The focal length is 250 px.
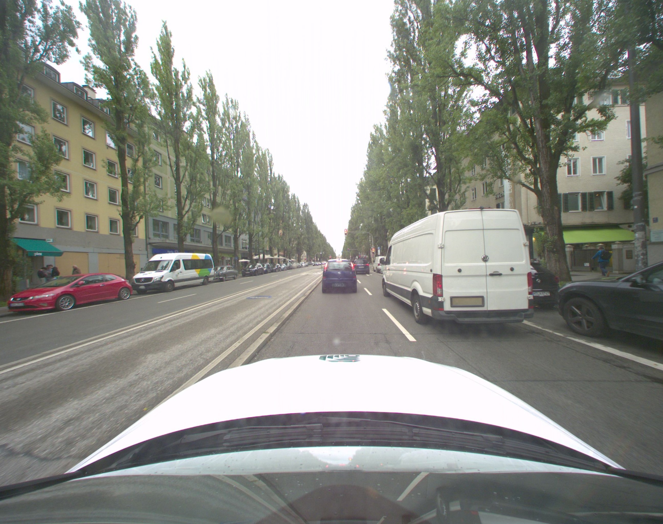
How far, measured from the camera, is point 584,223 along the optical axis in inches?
847

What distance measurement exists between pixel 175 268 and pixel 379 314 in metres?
15.0

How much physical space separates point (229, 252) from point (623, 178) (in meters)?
53.3

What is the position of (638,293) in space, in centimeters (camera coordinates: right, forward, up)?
(475, 390, -51)

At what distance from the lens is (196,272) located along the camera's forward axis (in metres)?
18.8

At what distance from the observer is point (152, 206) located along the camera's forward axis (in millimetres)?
18844

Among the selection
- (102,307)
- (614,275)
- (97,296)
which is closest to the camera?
(614,275)

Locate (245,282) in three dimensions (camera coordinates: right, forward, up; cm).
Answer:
(-725, 1988, -176)

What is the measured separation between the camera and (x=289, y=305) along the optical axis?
7.82m

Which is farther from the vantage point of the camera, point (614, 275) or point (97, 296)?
point (97, 296)

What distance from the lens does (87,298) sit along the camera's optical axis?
10790 mm

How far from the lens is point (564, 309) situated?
5.11 m

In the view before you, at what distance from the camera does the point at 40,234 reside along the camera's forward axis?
61.0 feet

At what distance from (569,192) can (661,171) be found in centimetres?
1002

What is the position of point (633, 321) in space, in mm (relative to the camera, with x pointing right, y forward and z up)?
(4770, 3982, -960)

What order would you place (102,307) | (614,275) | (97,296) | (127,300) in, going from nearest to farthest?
(614,275)
(102,307)
(97,296)
(127,300)

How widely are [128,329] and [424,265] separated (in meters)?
6.64

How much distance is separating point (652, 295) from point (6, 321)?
16.0 m

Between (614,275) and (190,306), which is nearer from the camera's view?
(614,275)

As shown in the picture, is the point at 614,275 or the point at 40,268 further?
the point at 40,268

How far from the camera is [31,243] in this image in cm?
1737

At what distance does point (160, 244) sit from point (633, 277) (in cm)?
3664

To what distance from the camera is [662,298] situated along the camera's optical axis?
360cm
